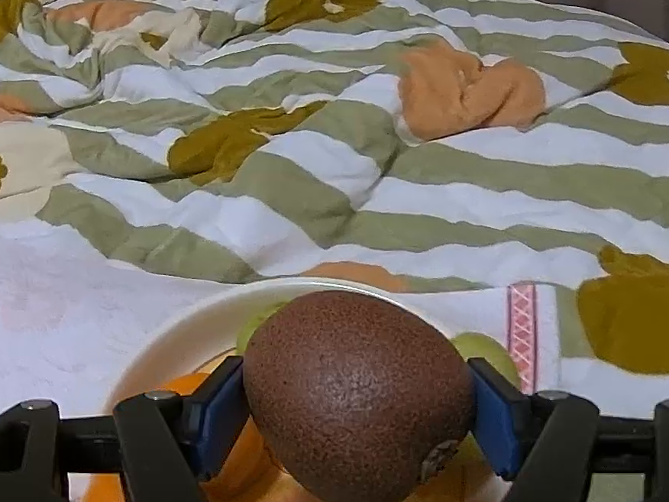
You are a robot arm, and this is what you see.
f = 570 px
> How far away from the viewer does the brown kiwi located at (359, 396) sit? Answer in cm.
The brown kiwi located at (359, 396) sits 11.1 centimetres from the camera.
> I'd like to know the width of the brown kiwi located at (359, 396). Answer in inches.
A grasp on the brown kiwi located at (359, 396) requires a jaw opening of about 1.8 inches.
